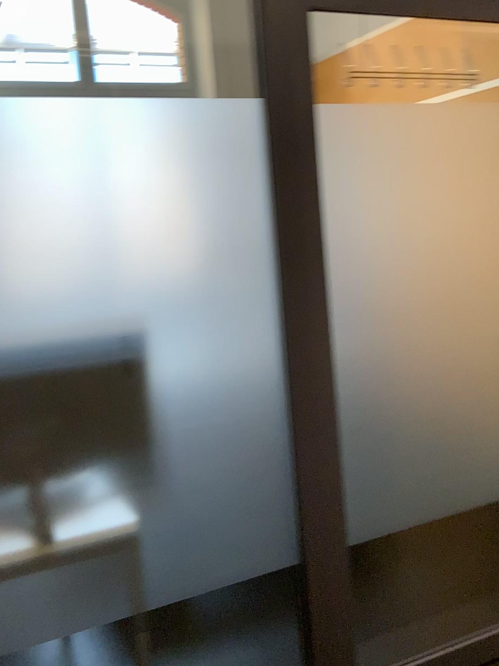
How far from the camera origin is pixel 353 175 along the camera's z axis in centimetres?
198

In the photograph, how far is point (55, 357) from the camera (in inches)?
65.7

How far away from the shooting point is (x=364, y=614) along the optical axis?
8.67 ft

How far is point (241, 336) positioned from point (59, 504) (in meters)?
0.59

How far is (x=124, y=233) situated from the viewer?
1.71m

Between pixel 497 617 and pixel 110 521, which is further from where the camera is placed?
pixel 497 617

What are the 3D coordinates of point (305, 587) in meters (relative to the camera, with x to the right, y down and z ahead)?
(0.16, 0.72, 2.10)

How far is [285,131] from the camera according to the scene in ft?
5.98

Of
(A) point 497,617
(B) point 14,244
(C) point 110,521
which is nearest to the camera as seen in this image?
(B) point 14,244

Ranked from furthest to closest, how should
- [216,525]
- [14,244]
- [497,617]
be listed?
[497,617]
[216,525]
[14,244]

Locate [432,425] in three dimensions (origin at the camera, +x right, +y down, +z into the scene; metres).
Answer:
(0.55, 0.28, 2.19)

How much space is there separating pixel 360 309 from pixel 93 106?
35.0 inches

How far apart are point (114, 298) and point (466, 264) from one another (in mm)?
1092

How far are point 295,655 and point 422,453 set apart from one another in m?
0.83

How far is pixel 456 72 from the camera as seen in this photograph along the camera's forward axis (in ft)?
12.9

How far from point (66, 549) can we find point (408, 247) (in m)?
1.21

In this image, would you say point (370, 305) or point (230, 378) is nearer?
point (230, 378)

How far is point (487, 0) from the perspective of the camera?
81.8 inches

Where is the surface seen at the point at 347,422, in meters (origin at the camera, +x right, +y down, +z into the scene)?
(0.27, 0.25, 2.05)

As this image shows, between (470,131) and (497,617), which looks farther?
(497,617)

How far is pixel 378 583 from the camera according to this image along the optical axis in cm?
286

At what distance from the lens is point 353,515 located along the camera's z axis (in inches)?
82.7

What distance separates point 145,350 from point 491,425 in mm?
1163
